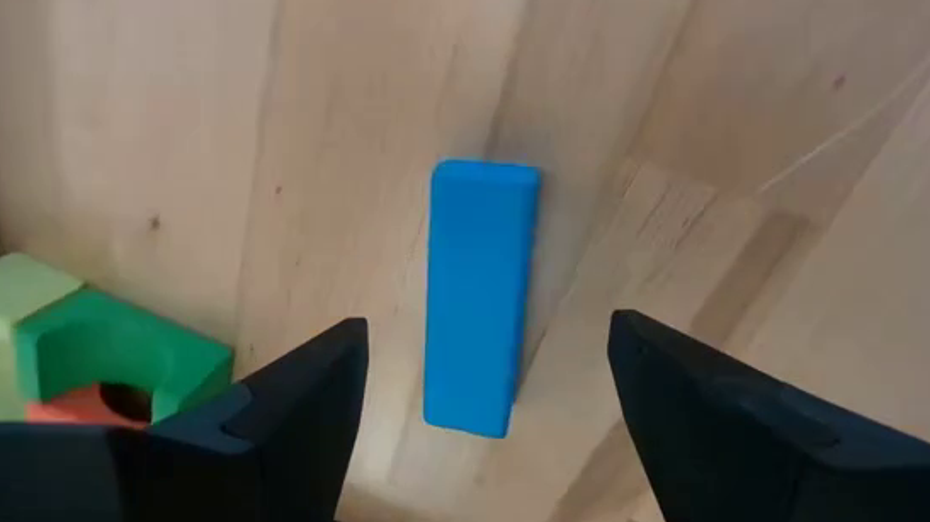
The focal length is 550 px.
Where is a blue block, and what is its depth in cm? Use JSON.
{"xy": [483, 196], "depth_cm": 12.9}
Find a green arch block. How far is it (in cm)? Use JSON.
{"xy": [90, 340], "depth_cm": 18.9}
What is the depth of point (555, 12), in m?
0.124
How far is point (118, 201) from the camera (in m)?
0.182
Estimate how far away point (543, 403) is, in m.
0.168
